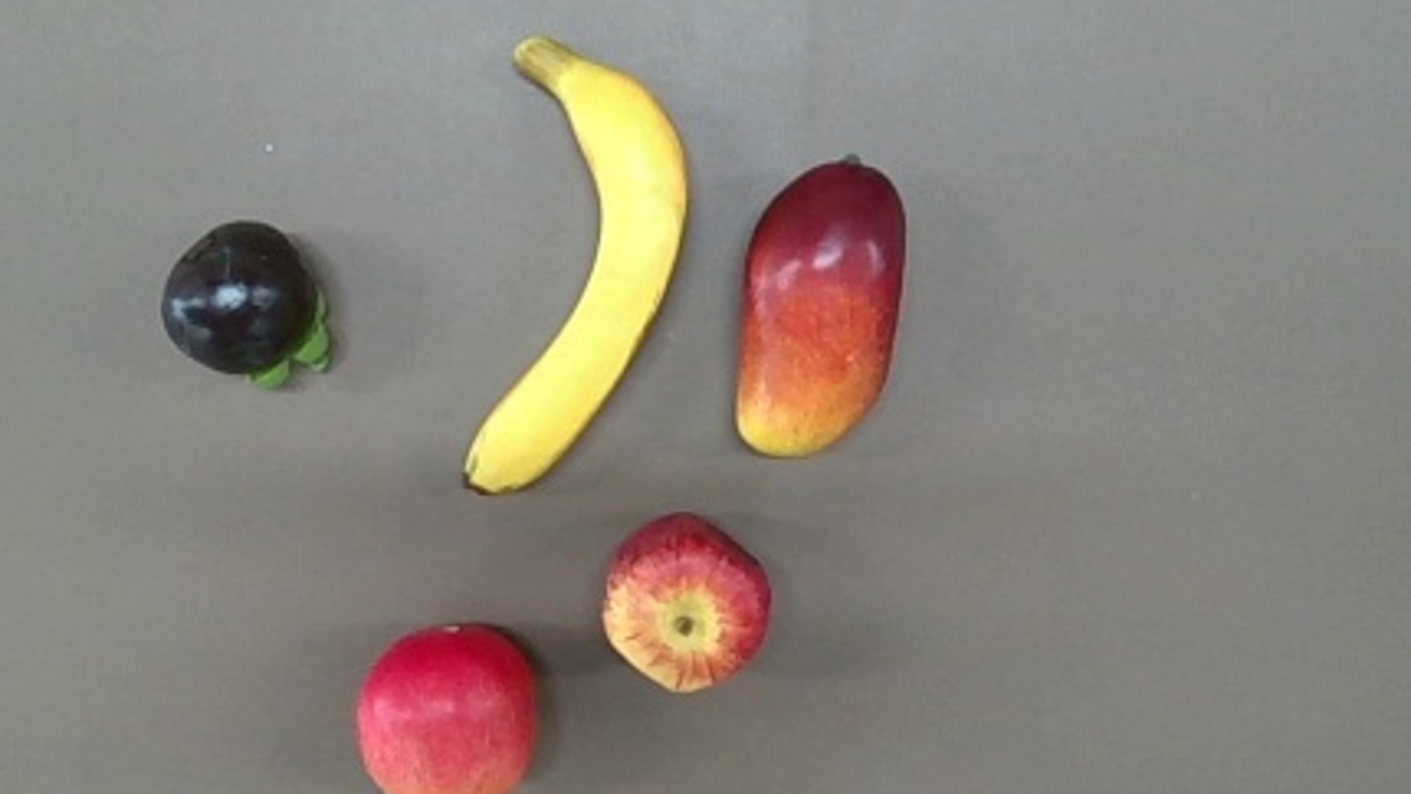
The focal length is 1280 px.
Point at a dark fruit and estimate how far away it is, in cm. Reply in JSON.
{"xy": [244, 310], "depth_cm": 50.5}
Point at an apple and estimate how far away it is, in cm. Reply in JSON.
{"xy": [690, 595], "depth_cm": 51.0}
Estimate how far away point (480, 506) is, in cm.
56.8
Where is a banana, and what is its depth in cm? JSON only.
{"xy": [625, 129], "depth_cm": 51.1}
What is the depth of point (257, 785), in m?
0.596
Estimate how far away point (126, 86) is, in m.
0.540
